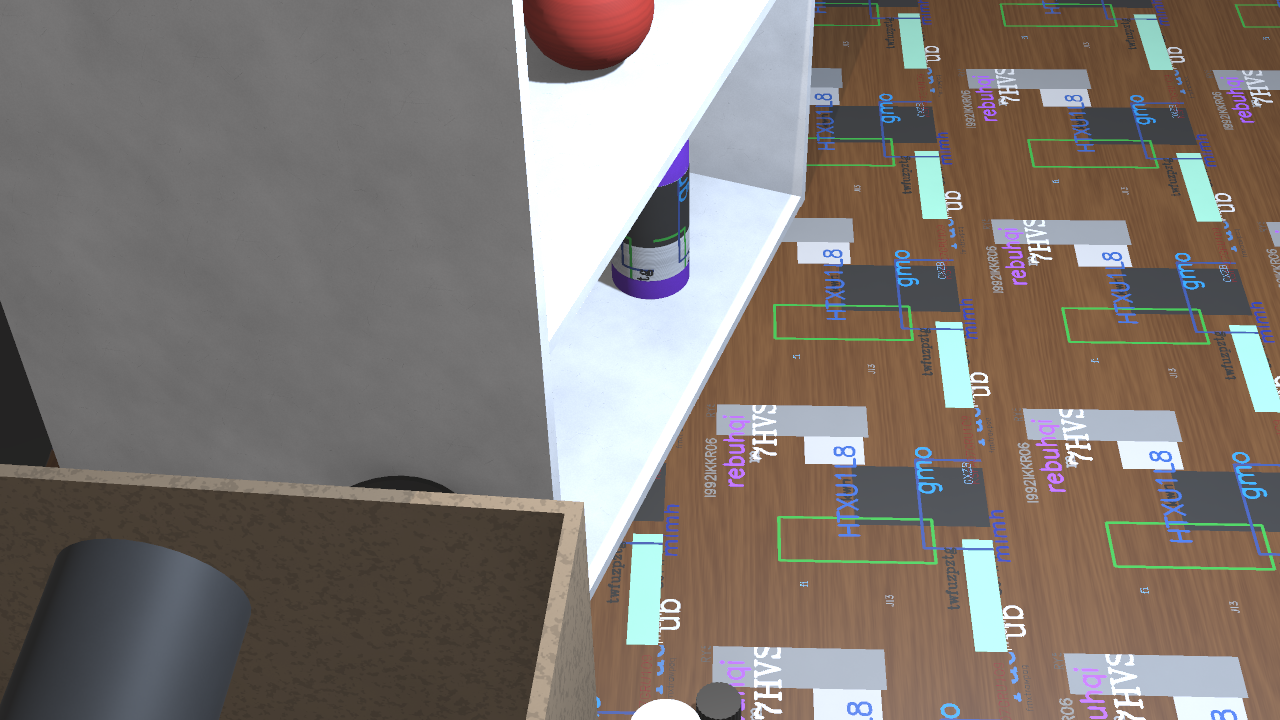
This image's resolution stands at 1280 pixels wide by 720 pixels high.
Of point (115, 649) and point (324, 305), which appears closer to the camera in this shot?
point (115, 649)

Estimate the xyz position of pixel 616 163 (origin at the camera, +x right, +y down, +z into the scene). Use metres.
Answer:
(-0.012, -0.098, 0.874)

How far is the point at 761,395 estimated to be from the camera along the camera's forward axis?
1.048 m

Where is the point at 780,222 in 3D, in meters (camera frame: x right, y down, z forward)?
(0.093, -0.091, 1.156)

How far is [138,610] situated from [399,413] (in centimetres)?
22.0

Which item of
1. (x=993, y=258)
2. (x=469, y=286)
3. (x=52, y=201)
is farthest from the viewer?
(x=993, y=258)

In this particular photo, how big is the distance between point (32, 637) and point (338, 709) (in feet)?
0.587

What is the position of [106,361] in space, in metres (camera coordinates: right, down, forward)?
(-0.274, 0.001, 0.899)

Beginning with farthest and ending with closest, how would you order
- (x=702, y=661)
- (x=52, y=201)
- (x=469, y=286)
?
(x=702, y=661), (x=52, y=201), (x=469, y=286)

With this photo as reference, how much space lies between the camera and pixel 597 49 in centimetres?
90.2

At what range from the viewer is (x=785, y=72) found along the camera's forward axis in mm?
1116

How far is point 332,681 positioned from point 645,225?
390 millimetres

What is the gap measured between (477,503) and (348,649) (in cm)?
11.6

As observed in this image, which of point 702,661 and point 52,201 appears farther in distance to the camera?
point 702,661

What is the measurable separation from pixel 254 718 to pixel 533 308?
0.760ft

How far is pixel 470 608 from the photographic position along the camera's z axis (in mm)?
729

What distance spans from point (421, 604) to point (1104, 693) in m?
0.365

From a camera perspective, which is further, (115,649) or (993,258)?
(993,258)

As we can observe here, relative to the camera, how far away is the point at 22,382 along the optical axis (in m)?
2.464

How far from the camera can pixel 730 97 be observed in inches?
45.07

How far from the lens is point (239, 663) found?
0.773 metres

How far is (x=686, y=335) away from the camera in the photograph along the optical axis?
1.076 metres

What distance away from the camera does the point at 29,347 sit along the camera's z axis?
0.917 meters
